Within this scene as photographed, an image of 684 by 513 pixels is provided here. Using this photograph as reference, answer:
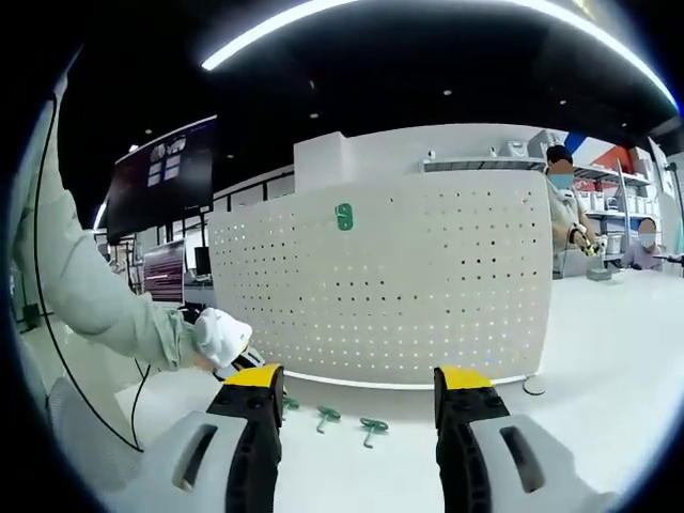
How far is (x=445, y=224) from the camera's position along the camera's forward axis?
0.317 meters

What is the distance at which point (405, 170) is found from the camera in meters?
2.629

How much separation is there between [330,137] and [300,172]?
640 mm

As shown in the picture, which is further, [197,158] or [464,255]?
[197,158]

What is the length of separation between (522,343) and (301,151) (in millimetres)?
3258

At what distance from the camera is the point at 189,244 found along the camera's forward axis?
14.966 ft

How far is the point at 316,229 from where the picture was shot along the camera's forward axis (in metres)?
0.380

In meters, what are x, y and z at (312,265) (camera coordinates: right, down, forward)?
(-0.071, 0.005, 0.390)

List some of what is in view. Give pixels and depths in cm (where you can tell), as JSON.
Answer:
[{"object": "pegboard", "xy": [406, 289], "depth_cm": 34.6}, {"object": "curved ceiling light strip", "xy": [286, 17]}]

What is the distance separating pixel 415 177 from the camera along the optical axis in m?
0.321

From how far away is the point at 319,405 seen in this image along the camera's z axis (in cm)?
33.3

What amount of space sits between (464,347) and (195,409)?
0.498 meters

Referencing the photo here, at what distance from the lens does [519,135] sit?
2.051m

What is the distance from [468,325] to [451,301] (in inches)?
2.02

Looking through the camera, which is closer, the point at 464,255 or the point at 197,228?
the point at 464,255

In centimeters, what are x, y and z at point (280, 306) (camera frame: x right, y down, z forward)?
(-14.3, 8.5, 42.3)

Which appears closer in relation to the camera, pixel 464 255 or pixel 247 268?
pixel 464 255

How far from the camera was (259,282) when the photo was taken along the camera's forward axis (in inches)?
17.10
